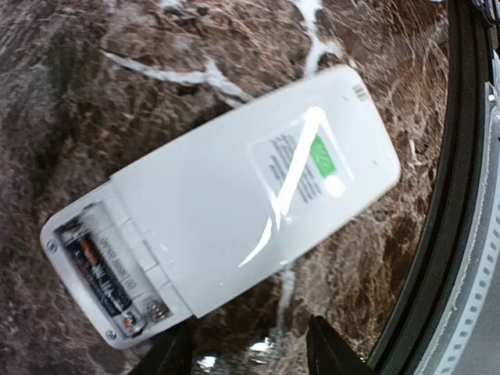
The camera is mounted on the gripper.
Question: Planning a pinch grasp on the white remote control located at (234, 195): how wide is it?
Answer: 0.054 m

